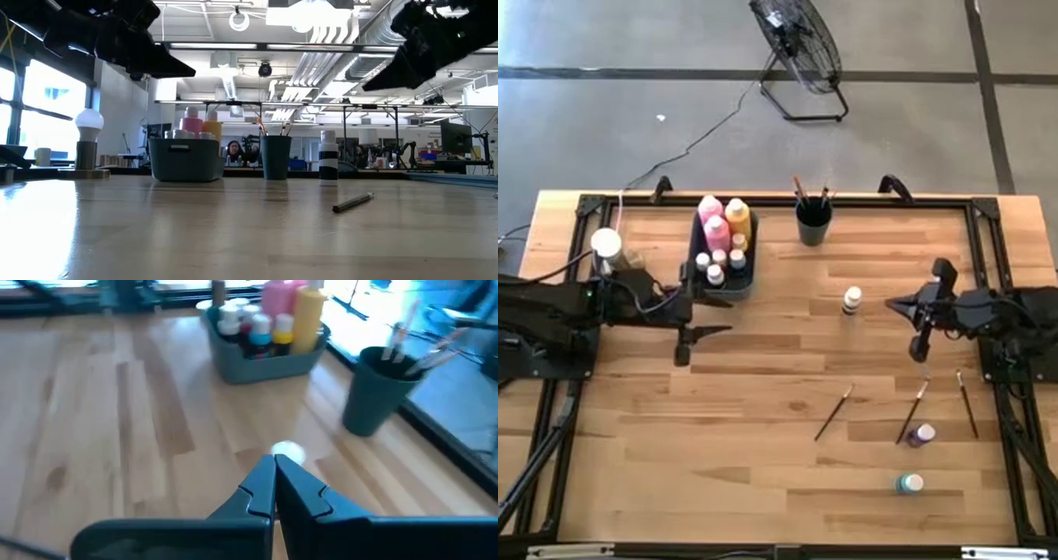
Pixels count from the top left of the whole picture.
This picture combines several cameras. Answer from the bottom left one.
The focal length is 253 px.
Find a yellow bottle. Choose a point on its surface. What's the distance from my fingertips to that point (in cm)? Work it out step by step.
Where the fingertips would meet: at (278, 463), depth ≈ 10.9 cm
Yellow bottle: at (309, 315), depth ≈ 38.7 cm
Forward = object depth - fingertip depth = 38.7 - 10.9 = 27.8 cm
Right of the fingertips ≈ 7.4 cm
Down from the fingertips ≈ -17.9 cm
Distance = √(forward² + right² + down²) = √(27.8² + 7.4² + (-17.9)²) = 33.9 cm
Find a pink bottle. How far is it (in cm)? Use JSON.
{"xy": [278, 298], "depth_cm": 38.8}
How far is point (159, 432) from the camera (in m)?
0.335
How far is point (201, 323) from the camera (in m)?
0.581
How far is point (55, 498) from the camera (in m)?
0.259
